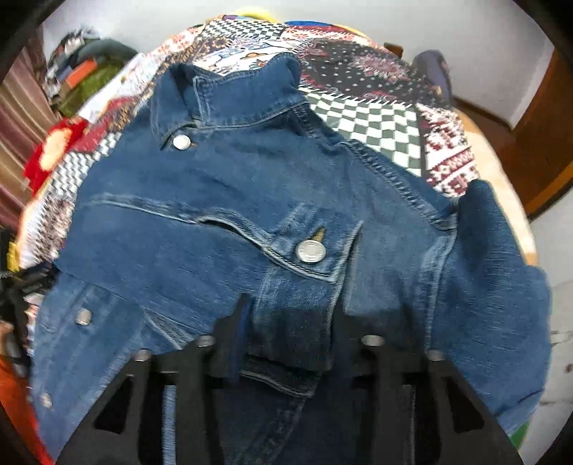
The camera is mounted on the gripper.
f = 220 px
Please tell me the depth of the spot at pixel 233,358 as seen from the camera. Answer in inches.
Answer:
2.7 inches
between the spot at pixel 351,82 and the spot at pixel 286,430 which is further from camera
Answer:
the spot at pixel 351,82
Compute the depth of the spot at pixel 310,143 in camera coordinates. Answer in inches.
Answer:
7.3 inches
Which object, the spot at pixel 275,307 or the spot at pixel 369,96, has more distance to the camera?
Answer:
the spot at pixel 369,96
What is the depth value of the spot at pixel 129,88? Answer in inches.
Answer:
14.0 inches
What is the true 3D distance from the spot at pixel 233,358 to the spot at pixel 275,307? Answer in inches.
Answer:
1.8 inches
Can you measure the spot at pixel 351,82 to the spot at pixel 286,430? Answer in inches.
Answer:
14.8 inches
